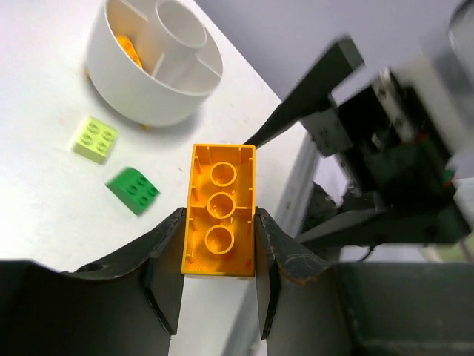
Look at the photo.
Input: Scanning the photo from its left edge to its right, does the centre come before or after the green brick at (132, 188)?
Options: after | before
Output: after
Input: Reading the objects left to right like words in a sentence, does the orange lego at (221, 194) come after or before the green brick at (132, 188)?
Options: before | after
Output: after
